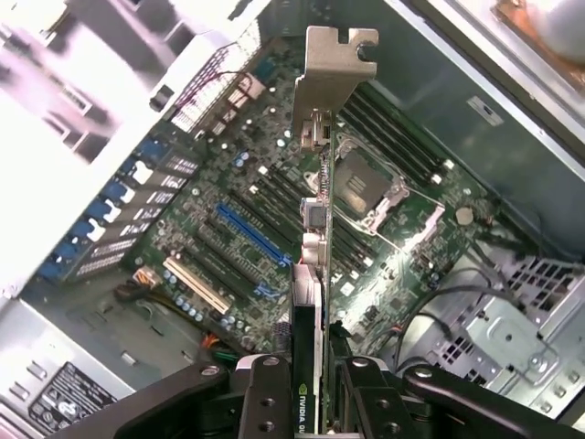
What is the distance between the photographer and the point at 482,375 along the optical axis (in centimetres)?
34.4

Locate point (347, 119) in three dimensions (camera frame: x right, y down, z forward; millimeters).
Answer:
(61, -114, 392)

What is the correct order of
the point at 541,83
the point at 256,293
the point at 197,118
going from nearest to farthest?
the point at 197,118 < the point at 256,293 < the point at 541,83

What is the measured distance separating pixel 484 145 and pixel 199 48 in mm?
256

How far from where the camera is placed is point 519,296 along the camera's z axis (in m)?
0.376

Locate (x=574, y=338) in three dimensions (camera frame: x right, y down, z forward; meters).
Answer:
(0.258, 0.105, 0.325)

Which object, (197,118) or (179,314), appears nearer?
(197,118)

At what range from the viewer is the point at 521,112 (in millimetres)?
247

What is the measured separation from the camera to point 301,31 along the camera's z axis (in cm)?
33.5

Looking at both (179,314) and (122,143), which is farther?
(179,314)

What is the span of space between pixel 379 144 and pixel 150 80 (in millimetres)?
266

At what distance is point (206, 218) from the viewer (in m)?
0.397

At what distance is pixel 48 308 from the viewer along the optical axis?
0.265 meters

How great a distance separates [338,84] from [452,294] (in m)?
0.361

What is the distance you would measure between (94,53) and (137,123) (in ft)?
0.759

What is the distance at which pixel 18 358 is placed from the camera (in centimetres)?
25.5

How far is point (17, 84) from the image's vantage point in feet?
1.312

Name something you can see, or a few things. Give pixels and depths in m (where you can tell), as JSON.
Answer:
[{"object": "gpu", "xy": [314, 274]}, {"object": "motherboard", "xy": [229, 183], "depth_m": 0.396}, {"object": "CPU socket", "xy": [371, 187], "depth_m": 0.394}]
